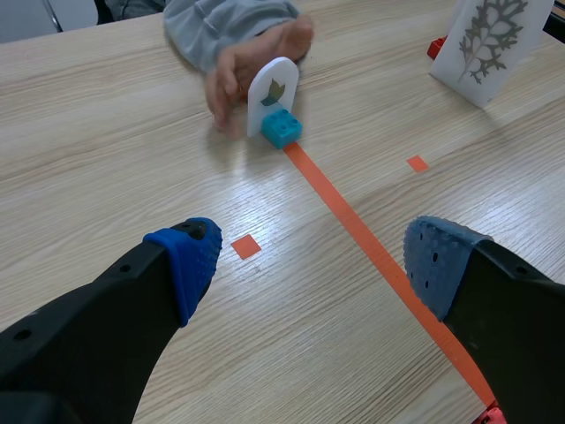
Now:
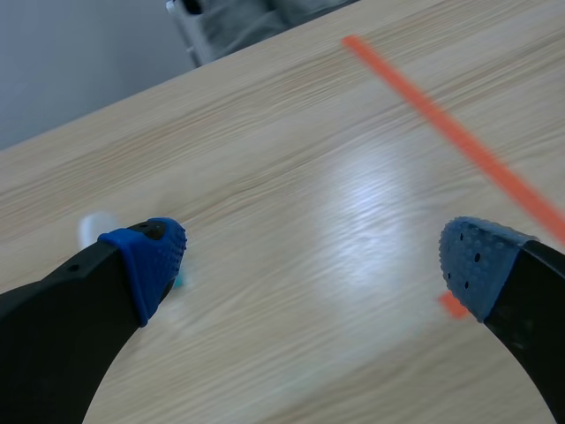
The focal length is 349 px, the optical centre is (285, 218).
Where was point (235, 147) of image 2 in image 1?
[75, 114]
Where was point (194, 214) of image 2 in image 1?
[23, 171]
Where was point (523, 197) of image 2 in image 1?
[310, 172]
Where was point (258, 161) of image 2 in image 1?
[96, 128]
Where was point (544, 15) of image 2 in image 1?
[350, 42]
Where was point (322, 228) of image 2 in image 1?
[147, 188]
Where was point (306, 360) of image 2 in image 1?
hidden
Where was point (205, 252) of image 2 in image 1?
[30, 206]
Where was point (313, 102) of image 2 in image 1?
[157, 82]
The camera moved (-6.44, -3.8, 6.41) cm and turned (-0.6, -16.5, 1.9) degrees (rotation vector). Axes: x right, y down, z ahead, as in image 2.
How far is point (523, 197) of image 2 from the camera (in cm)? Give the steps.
Same point in image 1: (310, 172)
Lens distortion: small
Corrected for the turn = (310, 172) rotated by (0.6, 16.5, -1.9) degrees = (414, 163)
Shift in x = 414 - 523 = -109 px
Pixels from centre = 414 - 285 = 129 px
Depth = (focal length * move right - pixels from centre * move ahead) / shift = (349 * (-6.44) - 129 * 6.41) / (-109) = (-2247.56 - 826.89) / (-109) = -3074.45 / (-109) = 28.2 cm
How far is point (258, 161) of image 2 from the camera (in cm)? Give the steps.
Same point in image 1: (96, 128)
Lens distortion: small
Corrected for the turn = (96, 128) rotated by (0.6, 16.5, -1.9) degrees = (208, 138)
Shift in x = 208 - 258 = -50 px
Pixels from centre = 208 - 285 = -77 px
Depth = (focal length * move right - pixels from centre * move ahead) / shift = (349 * (-6.44) - (-77) * 6.41) / (-50) = (-2247.56 - (-493.57)) / (-50) = -1753.99 / (-50) = 35.1 cm
